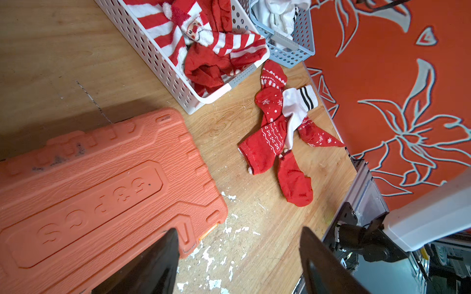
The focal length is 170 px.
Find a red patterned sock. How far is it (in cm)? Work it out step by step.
Position in the image: (295, 183)
Edges: (281, 155), (306, 205)
Size in pixels = √((306 - 281)² + (205 - 155)²) = 56 px
Physical size ≈ 13.8 cm
Depth = focal length × physical size / size in pixels = 170 × 13.8 / 56 = 41.9 cm
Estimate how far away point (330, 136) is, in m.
0.45
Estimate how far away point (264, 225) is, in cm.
35.3
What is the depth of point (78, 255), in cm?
16.9
